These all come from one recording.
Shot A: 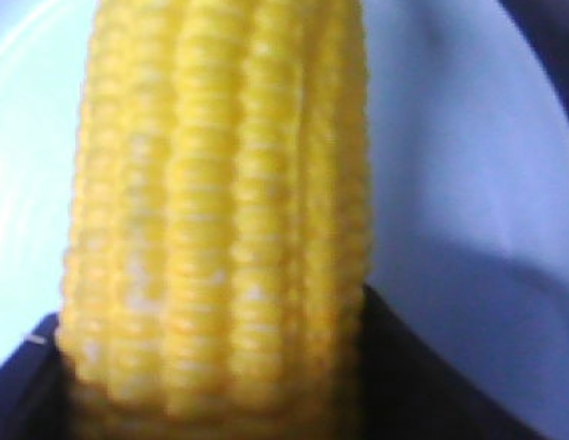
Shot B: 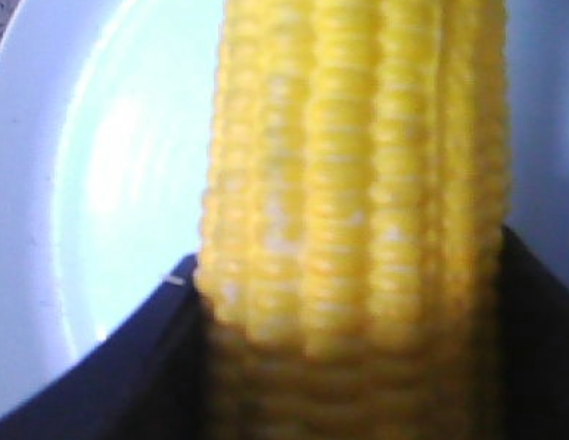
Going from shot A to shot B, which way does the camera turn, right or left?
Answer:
left
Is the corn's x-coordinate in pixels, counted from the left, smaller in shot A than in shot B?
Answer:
yes
